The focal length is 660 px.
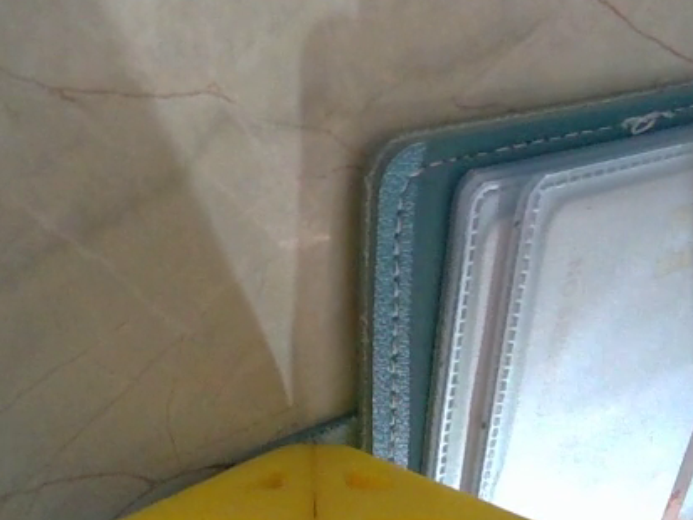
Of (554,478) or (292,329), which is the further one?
(554,478)

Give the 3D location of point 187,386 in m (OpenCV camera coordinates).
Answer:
(-0.019, 0.015, 0.079)

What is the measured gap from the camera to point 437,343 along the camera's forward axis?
9.0cm

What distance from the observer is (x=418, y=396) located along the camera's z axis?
0.093 m

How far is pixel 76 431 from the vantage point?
0.243 feet

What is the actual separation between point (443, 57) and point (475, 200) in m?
0.017

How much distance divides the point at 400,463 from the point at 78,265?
0.055 meters

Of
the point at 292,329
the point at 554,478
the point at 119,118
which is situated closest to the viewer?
the point at 119,118

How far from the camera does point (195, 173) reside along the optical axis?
6.7cm

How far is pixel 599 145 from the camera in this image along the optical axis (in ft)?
0.297

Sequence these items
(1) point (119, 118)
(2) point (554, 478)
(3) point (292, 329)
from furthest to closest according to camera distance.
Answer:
1. (2) point (554, 478)
2. (3) point (292, 329)
3. (1) point (119, 118)

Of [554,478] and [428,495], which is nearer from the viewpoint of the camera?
[428,495]

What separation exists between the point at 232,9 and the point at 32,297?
35 millimetres

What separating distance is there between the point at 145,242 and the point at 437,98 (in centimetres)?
3.8

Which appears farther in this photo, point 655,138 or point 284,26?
point 655,138

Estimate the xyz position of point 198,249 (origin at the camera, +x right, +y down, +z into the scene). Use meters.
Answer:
(-0.016, -0.001, 0.072)

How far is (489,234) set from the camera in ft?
0.273

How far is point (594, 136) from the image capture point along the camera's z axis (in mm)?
90

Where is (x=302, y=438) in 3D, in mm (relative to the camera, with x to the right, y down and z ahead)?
(-6, 25, 92)

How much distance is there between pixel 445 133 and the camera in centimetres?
7.9

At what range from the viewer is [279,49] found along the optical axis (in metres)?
0.066

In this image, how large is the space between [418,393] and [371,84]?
0.143ft

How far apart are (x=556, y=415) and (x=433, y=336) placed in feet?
0.095
